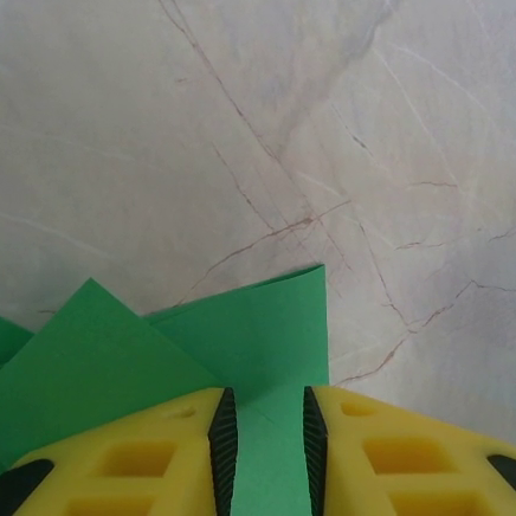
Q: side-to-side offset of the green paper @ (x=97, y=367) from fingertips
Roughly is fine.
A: left 0.03m
